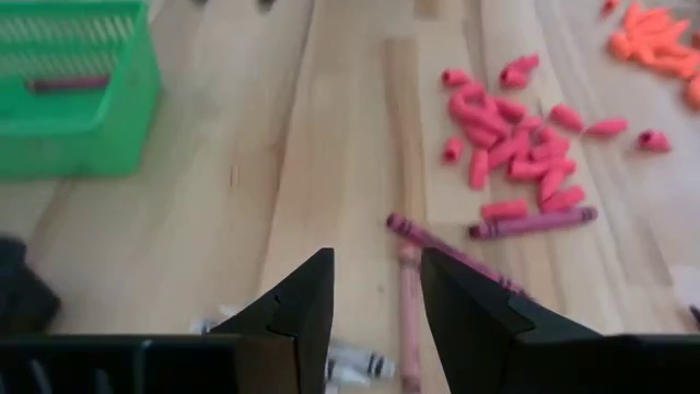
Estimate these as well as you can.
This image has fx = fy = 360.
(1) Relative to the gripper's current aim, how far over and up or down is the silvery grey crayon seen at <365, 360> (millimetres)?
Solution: 3 to the left, 75 down
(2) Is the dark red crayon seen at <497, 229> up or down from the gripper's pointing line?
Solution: down
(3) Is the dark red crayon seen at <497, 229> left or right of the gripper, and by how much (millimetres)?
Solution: 75 to the right
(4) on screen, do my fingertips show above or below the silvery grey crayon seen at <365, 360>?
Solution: above
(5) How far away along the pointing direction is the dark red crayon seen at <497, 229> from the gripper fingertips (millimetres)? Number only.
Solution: 91
